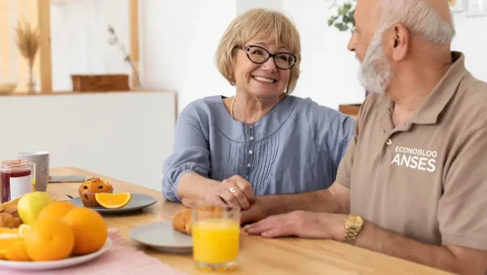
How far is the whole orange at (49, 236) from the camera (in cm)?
118.8
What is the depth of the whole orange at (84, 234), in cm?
123.9
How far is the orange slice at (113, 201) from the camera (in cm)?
175.9
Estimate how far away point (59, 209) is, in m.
1.267
